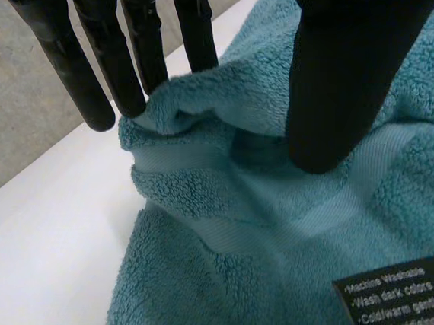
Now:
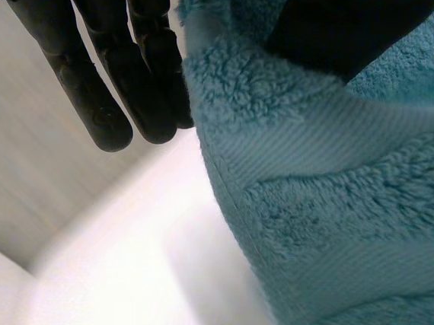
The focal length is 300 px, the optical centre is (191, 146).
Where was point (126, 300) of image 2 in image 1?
[46, 248]
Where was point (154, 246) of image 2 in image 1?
[83, 194]
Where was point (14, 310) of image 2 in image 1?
out of view
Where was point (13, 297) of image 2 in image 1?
out of view
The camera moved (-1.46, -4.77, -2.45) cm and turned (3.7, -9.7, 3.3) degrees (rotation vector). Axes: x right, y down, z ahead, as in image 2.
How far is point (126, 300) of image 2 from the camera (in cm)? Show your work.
Match in image 1: (46, 248)
Lens distortion: small
Without the rotation = (46, 248) rotated by (-3.7, 9.7, -3.3) degrees = (108, 269)
Parallax in y = 269 - 300 = -31 px
Pixels from centre = 269 - 146 = 123 px
Depth = (focal length · move down - pixels from centre · move ahead) / parallax = (300 · (-4.77) - 123 · (-2.45)) / (-31) = (-1431 - (-301.35)) / (-31) = -1129.65 / (-31) = 36.4 cm
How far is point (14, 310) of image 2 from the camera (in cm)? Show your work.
Match in image 1: out of view, so can't triangulate
Depth by eye ≈ 46.2 cm
